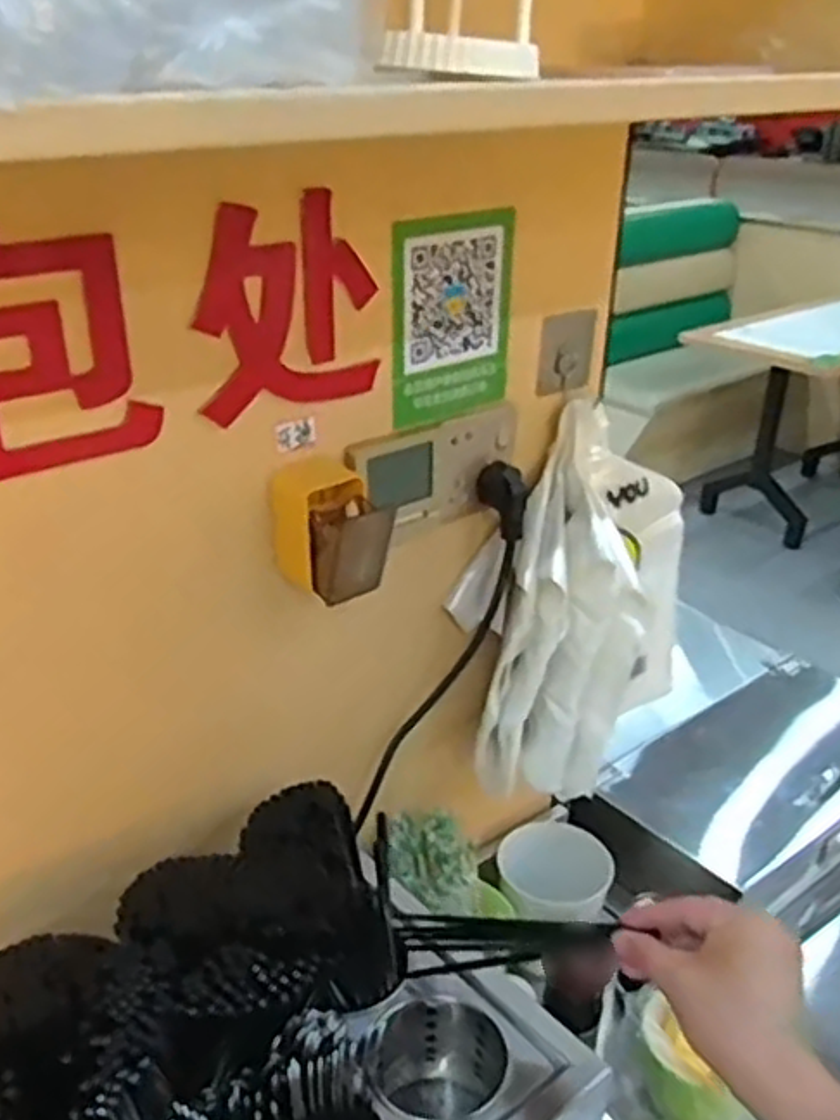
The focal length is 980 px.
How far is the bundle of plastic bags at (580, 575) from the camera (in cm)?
91.4
